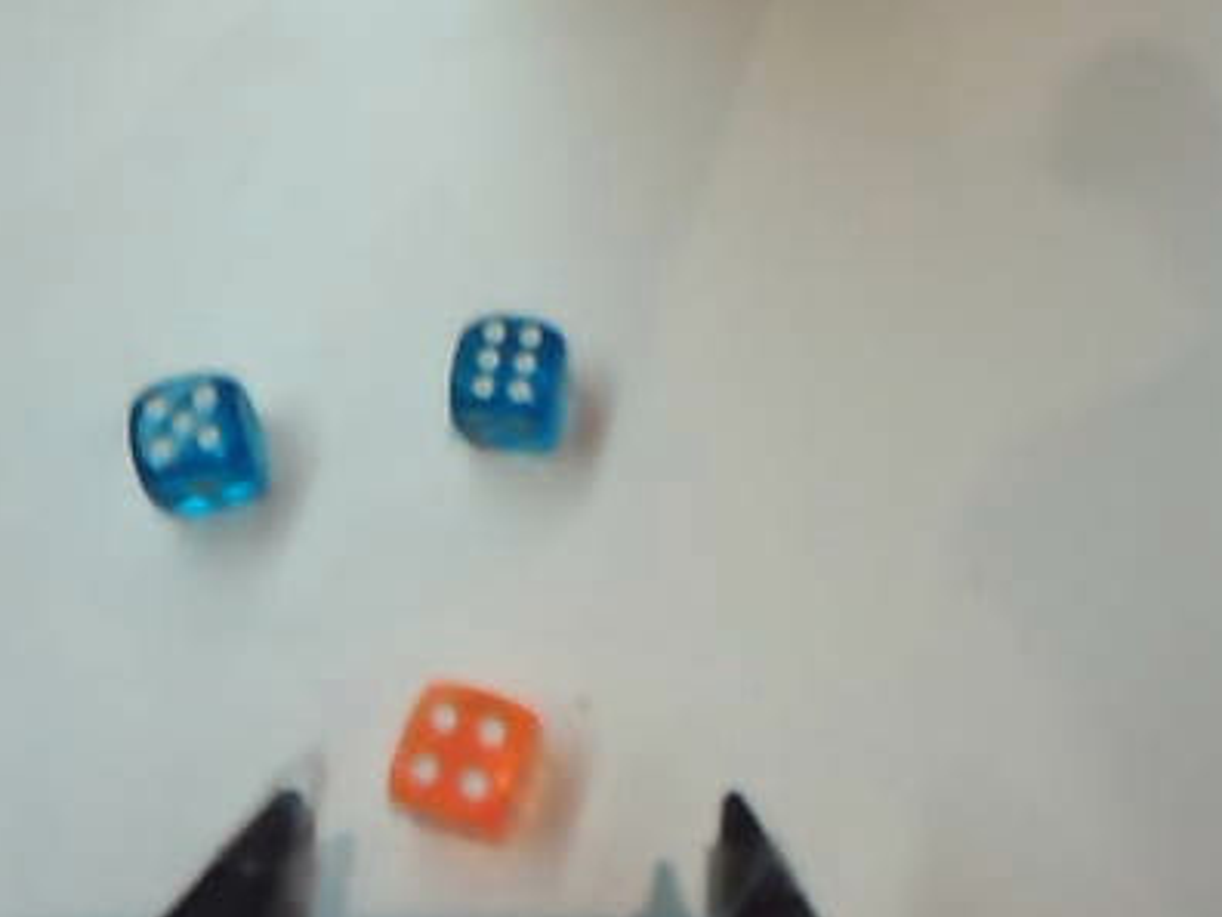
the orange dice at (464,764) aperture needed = 1.3 cm
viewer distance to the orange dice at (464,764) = 13.0 cm
